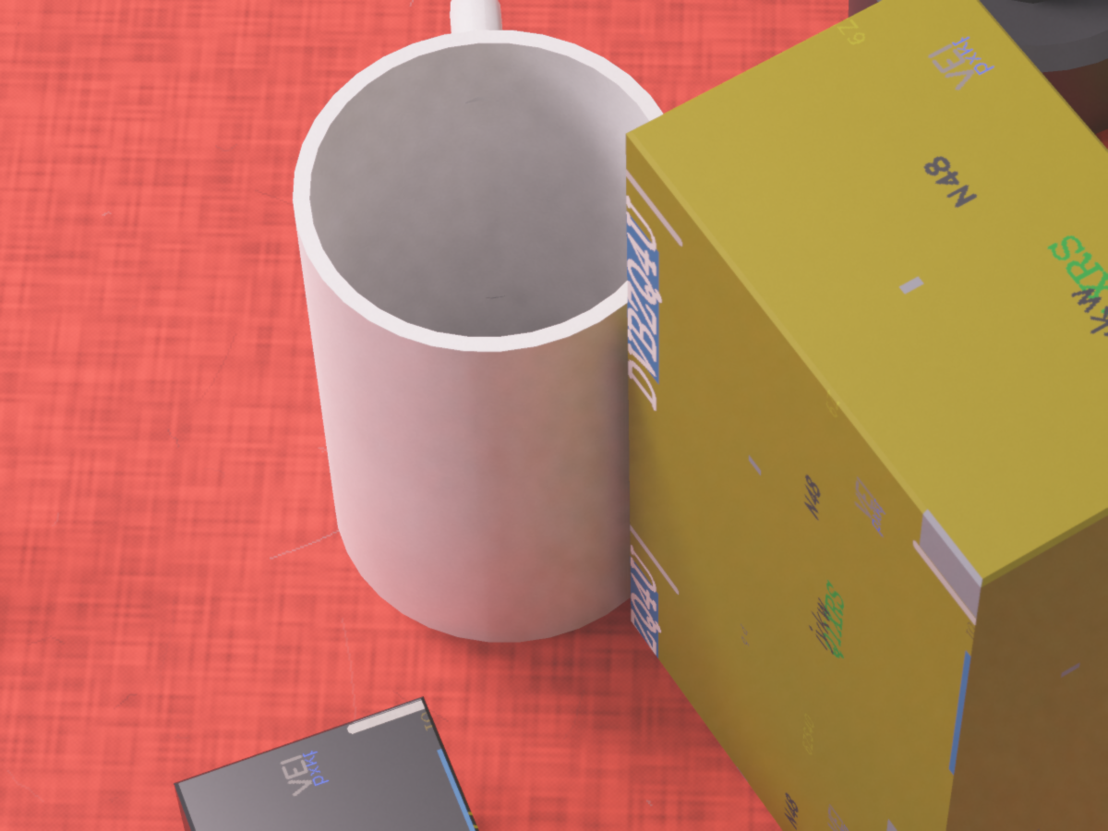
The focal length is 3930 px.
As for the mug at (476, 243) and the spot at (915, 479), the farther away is the mug at (476, 243).
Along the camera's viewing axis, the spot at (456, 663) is 78.5 cm out.
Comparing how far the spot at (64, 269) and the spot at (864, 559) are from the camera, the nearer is the spot at (864, 559).
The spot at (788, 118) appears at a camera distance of 64.7 cm.
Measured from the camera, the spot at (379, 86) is 73.0 cm away.
